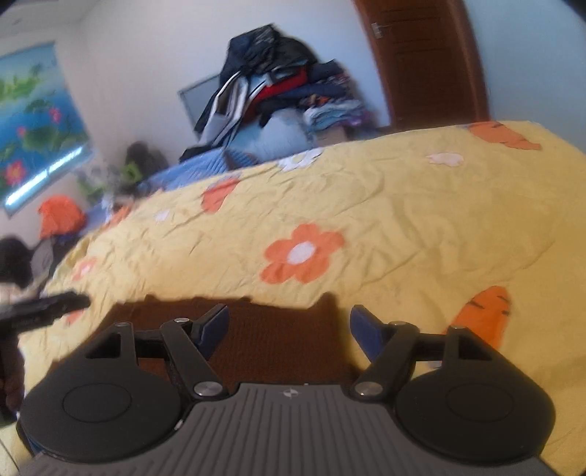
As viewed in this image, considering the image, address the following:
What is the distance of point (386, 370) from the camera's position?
0.064 metres

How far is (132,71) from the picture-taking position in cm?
203.1

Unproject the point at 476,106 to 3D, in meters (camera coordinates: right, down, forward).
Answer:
(0.902, -0.675, 0.964)

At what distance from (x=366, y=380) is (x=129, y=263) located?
1.655ft

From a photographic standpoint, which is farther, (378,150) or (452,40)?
(452,40)

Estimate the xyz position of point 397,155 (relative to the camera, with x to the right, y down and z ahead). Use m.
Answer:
(0.181, -0.152, 0.421)

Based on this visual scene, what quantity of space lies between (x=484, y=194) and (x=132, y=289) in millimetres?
512

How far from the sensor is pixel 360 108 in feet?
5.902

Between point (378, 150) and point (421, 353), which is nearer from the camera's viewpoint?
point (421, 353)

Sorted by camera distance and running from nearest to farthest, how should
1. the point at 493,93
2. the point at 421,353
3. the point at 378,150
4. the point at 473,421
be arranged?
the point at 473,421, the point at 421,353, the point at 378,150, the point at 493,93

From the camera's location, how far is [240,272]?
1.041 ft

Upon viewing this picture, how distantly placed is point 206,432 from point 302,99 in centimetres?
198.2

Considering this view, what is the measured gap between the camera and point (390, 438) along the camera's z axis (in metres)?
0.042

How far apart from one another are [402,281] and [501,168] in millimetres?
249

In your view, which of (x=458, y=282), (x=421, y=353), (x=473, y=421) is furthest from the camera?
(x=458, y=282)

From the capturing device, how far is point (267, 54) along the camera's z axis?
60.08 inches

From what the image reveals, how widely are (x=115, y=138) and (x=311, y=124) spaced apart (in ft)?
7.025

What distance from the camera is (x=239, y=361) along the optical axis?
20.8cm

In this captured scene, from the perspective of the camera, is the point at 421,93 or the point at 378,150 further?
the point at 421,93

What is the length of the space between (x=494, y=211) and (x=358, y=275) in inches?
6.79

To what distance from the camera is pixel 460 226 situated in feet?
0.792

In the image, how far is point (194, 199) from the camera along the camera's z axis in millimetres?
614

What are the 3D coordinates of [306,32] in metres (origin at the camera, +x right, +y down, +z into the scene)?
(0.129, -1.704, 1.699)
